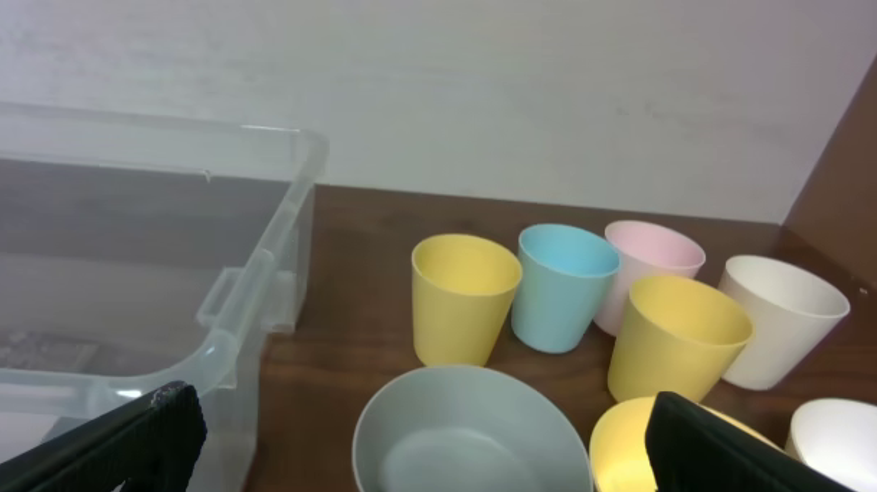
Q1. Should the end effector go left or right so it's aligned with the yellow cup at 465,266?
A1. right

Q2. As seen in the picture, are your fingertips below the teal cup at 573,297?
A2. yes

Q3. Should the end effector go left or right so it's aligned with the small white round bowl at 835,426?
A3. right

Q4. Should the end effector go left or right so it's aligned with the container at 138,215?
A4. left

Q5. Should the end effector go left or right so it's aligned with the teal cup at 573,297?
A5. right

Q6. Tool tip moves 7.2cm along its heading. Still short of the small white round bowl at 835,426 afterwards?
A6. yes

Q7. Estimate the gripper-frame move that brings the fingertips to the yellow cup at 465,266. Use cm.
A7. right: 3.4cm, then down: 8.1cm, then forward: 24.4cm

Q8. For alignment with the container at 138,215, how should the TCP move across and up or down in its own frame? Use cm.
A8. left: 22.6cm, then down: 5.3cm

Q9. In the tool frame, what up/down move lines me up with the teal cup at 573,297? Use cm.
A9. down: 9.0cm

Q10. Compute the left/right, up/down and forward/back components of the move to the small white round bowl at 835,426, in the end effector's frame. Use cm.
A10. right: 25.7cm, then down: 14.3cm, then forward: 14.7cm

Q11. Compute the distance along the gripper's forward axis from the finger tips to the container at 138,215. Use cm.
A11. around 28.0cm

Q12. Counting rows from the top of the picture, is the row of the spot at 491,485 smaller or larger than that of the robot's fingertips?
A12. larger

